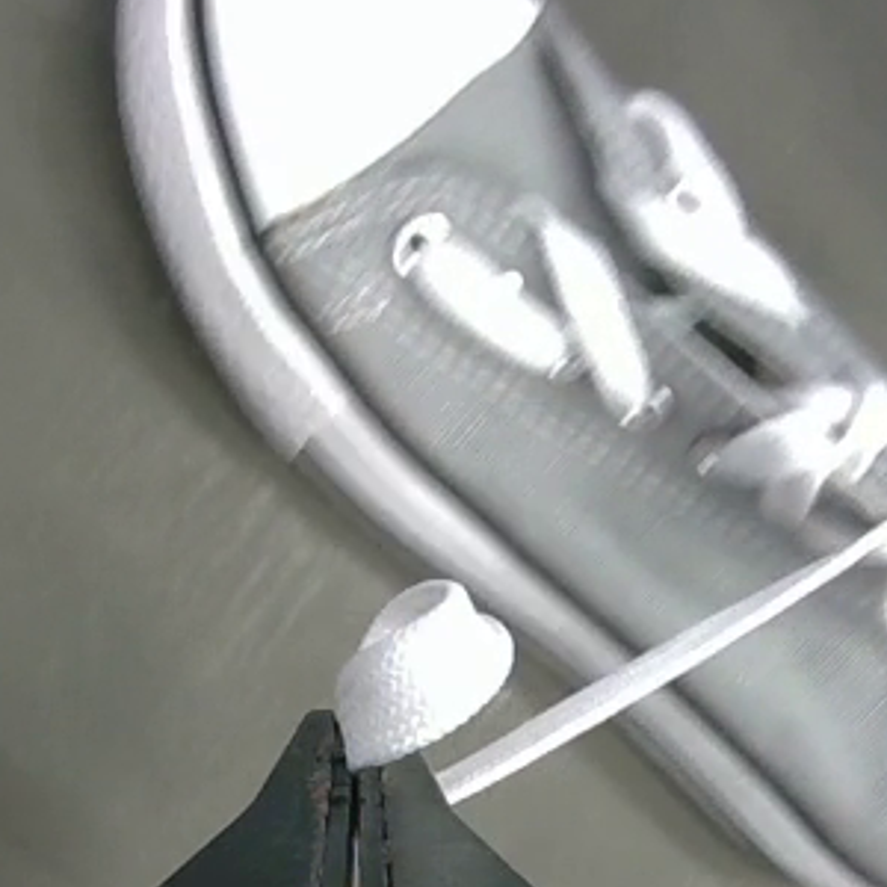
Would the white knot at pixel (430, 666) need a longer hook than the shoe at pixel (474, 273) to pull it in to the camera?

No.

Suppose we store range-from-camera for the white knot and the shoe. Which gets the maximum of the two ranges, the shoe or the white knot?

The shoe.

